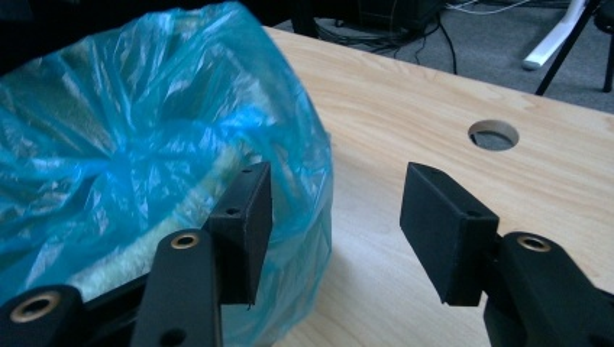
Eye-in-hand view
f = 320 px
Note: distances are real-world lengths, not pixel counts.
the spot at pixel x=484, y=201 ↔ the spot at pixel x=190, y=252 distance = 30.3 centimeters
est. distance the wooden bench at x=406, y=109 to the spot at pixel x=293, y=23 = 134.8 centimeters
the wooden bench at x=406, y=109 depth estimate = 40.3 centimeters
